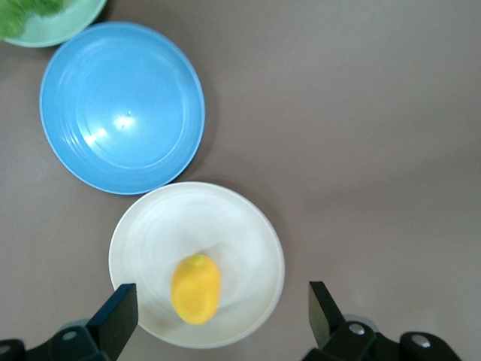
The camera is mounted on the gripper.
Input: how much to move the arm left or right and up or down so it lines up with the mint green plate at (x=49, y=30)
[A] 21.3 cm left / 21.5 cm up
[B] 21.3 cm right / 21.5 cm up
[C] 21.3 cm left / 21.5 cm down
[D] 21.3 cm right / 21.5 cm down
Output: A
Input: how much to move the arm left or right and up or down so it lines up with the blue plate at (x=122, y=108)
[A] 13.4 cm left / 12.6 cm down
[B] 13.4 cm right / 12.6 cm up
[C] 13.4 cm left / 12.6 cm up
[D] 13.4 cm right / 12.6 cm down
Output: C
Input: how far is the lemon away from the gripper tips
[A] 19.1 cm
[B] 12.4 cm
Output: A
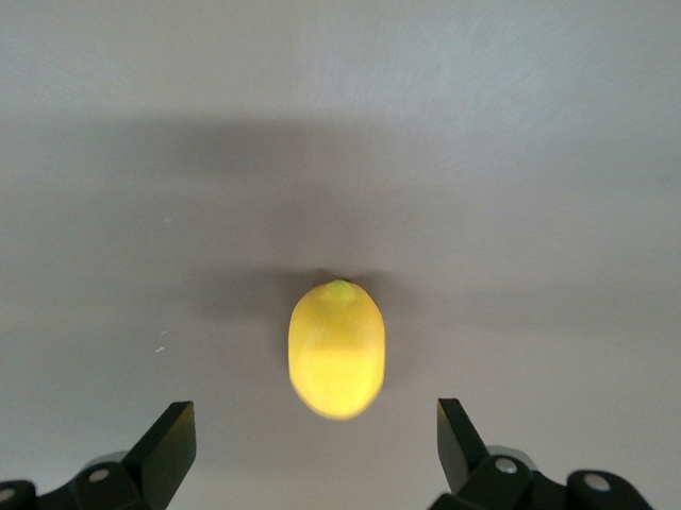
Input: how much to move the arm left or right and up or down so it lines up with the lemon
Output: 0.8 cm right / 1.3 cm up.
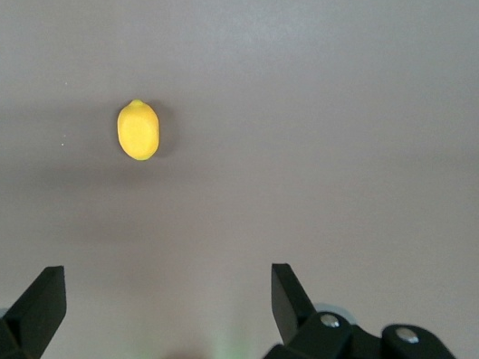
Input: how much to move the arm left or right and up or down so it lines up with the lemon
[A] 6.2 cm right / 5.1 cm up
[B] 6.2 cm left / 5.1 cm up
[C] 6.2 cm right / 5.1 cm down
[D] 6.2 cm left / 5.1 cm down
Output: B
